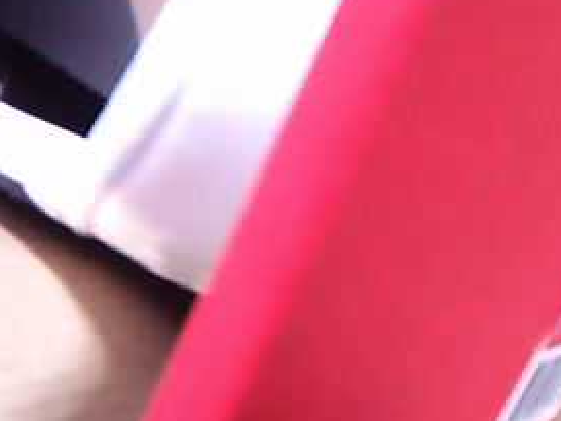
distance from camera to the point at column 327, row 270 (centimeters)? No need to be exact.
6 cm
what is distance between the point at column 488, row 15 and the point at column 397, row 249
Answer in centimeters. No need to be exact.
2 cm
From the viewpoint of this shot, is the point at column 488, row 15 under 3 cm away? Reply YES or NO.
NO
Give me the range from the camera to the point at column 533, row 298. Answer in centimeters. No need to be exact.
10 cm
Tell me how far into the scene the point at column 440, row 157 sits, measured from the camera. Answer in centimeters. No need to be exact.
7 cm
In this picture, how far from the camera is the point at column 284, row 272 (centimeters)? No need to be exact.
6 cm
What distance is the point at column 459, row 77 from the camera at (centimeters)? No need to be exact.
6 cm
Depth to the point at column 397, row 249, please. Answer in centimeters. No need to be exact.
7 cm
